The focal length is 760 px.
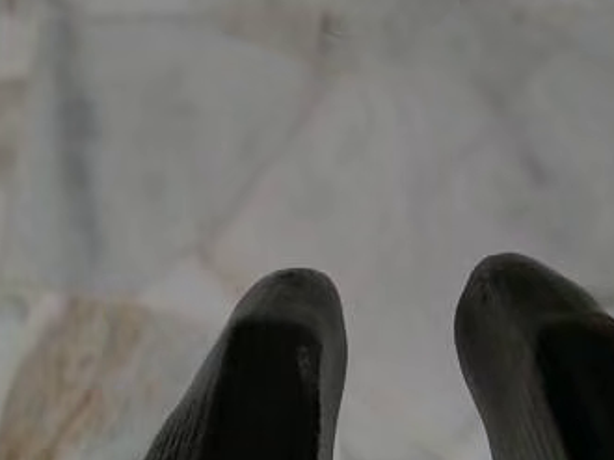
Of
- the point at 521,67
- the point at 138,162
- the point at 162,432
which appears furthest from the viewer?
the point at 138,162

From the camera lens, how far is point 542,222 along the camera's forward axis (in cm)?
70.1

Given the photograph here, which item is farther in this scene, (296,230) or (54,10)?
(54,10)

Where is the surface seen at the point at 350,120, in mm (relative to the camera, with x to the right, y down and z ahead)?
(46, -114, 790)

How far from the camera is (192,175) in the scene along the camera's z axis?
83.2 centimetres

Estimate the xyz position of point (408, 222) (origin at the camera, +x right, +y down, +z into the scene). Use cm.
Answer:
(10.1, -0.7, 74.6)

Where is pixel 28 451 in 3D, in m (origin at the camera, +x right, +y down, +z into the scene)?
(-0.301, 0.241, 0.832)

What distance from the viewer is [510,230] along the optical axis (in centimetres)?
70.9

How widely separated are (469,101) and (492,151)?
0.059 m

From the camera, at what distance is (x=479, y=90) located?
753 mm

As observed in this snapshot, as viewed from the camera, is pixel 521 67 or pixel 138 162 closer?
pixel 521 67

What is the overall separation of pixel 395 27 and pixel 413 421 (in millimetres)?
405

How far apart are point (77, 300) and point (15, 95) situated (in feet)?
0.857

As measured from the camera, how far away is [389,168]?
76.6 centimetres

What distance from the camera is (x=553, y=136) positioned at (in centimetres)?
71.5

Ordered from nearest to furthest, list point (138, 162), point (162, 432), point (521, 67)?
point (162, 432), point (521, 67), point (138, 162)

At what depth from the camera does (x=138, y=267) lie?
0.831m

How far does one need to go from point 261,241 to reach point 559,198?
11.92 inches

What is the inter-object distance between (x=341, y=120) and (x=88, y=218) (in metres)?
0.305

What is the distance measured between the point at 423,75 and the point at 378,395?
1.071 feet

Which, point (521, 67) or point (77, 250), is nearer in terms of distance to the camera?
point (521, 67)

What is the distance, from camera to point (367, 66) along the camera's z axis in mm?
797

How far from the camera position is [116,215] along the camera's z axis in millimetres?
850
